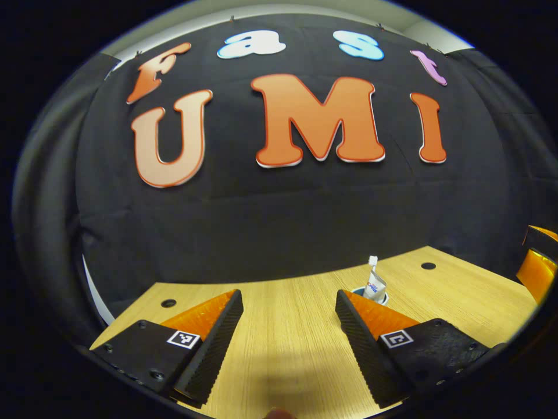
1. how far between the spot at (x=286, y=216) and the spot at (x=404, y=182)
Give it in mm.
399 mm
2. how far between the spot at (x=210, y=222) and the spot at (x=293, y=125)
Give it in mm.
353 mm
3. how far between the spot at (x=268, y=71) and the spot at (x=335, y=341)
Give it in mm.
776 mm
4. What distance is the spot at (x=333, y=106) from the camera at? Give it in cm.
40.5 cm
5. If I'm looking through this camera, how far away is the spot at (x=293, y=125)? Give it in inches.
16.4 in
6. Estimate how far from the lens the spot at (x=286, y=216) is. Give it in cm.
47.5 cm
